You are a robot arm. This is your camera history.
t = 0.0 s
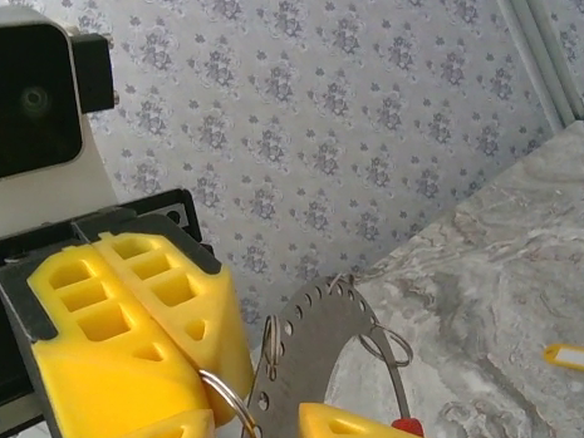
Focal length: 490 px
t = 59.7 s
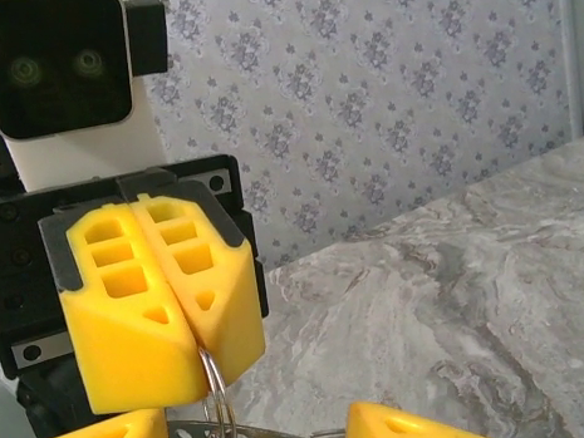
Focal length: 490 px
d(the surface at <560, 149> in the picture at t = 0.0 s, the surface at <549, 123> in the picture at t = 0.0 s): 11.6cm.
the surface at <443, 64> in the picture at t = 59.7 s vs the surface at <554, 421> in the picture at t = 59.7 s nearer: The surface at <554, 421> in the picture at t = 59.7 s.
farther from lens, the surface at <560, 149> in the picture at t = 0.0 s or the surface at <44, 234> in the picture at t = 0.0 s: The surface at <560, 149> in the picture at t = 0.0 s.
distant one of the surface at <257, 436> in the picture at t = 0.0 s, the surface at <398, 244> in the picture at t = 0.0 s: The surface at <398, 244> in the picture at t = 0.0 s.
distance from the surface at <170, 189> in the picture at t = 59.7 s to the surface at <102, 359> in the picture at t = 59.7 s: 6.3cm.
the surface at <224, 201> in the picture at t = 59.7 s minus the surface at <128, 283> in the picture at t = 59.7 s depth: 7.4cm.
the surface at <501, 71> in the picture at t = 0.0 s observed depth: 78.2cm.
